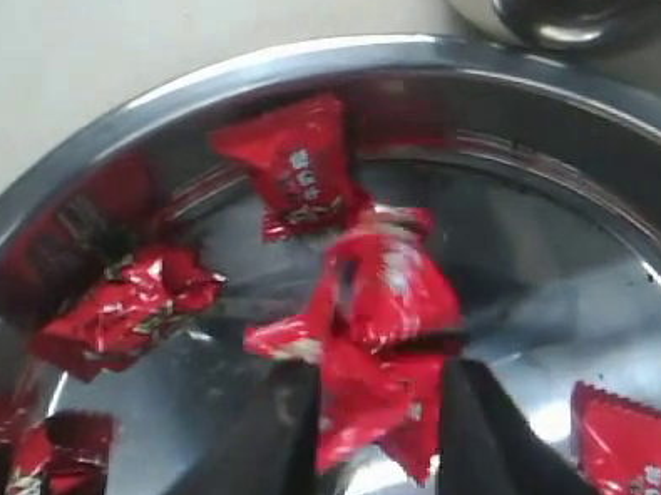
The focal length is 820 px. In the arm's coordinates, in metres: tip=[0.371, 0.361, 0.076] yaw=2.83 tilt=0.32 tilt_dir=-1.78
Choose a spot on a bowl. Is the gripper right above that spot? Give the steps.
Bowl: at (22, 216)
Spot straight below the gripper: (391, 315)
Gap right in the image: about -0.074 m
Gap up in the image: about 0.025 m
Image right, in the arm's axes = (cos(yaw), sin(yaw)) = (cos(2.83), sin(2.83)) = (-0.952, 0.307)
Image up, in the arm's axes = (-sin(yaw), cos(yaw)) = (-0.307, -0.952)
Move = gap right * image right + gap up * image up = -0.074 * (-0.952, 0.307) + 0.025 * (-0.307, -0.952) = (0.063, -0.047) m
Target = tip + move = (0.371, 0.361) + (0.063, -0.047) = (0.434, 0.314) m
Distance to move = sqrt(0.063^2 + (-0.047)^2) = 0.079 m
Lined up (within 0.02 m)? 0.079 >= 0.02, so no
